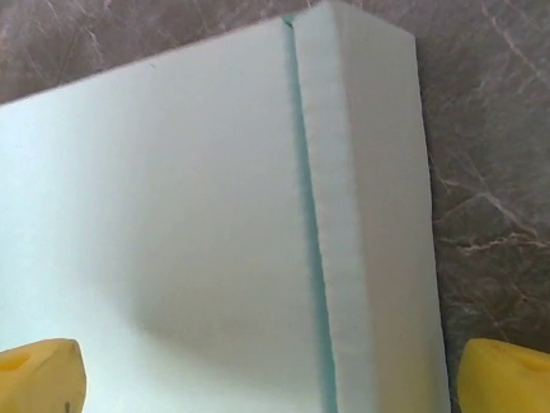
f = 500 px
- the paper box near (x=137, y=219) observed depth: 9.9 centimeters
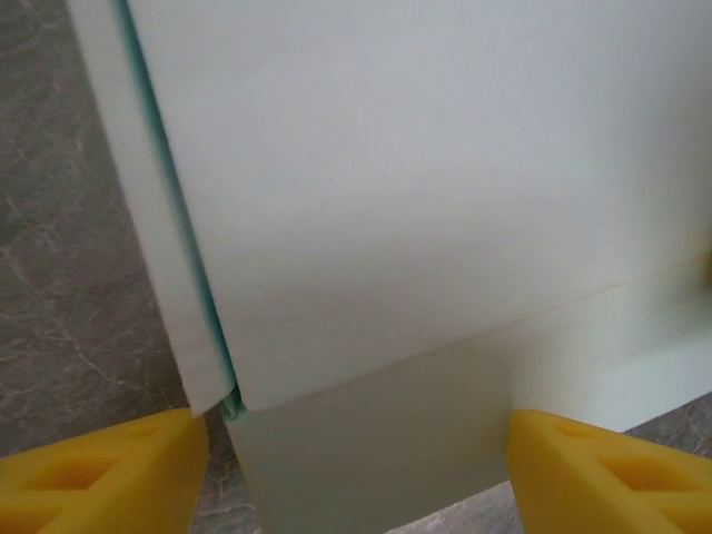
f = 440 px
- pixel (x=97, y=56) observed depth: 6.8 centimeters
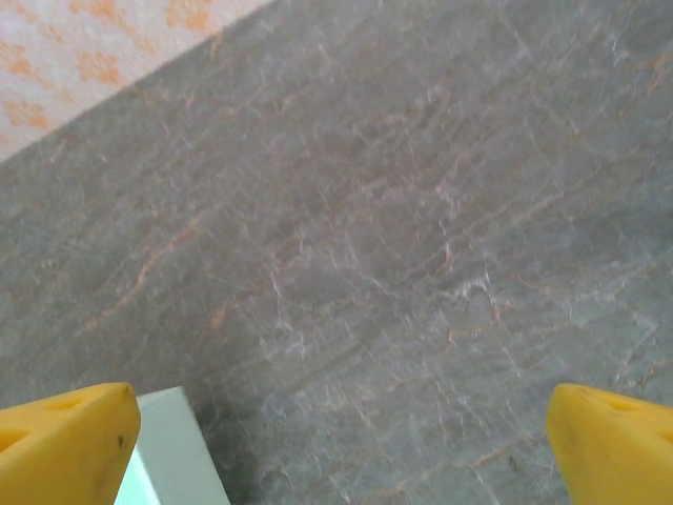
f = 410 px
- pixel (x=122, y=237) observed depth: 43.3 centimeters
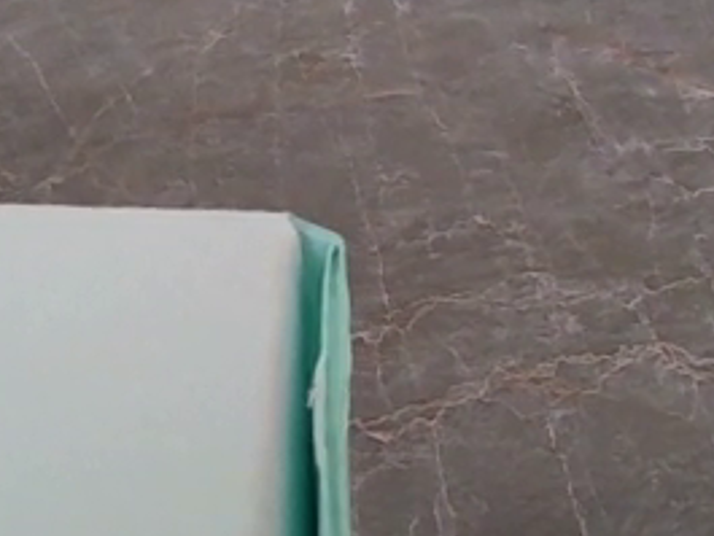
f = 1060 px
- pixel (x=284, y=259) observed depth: 7.2 centimeters
